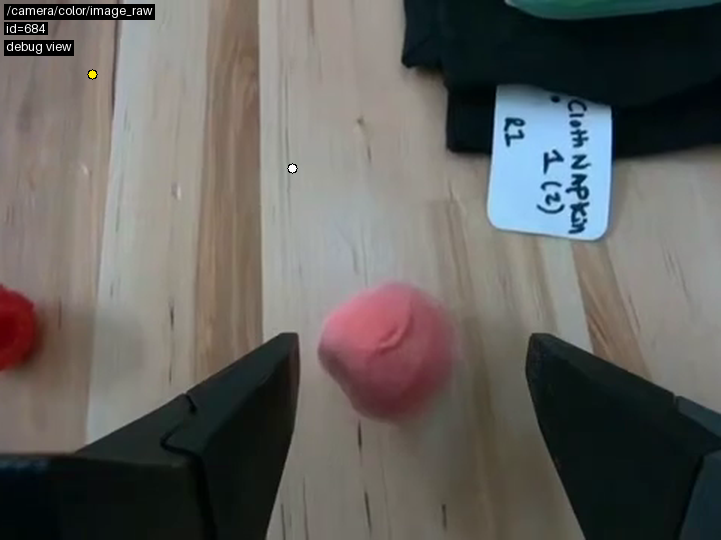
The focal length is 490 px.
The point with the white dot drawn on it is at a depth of 15 centimeters.
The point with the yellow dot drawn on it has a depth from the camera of 16 centimeters.
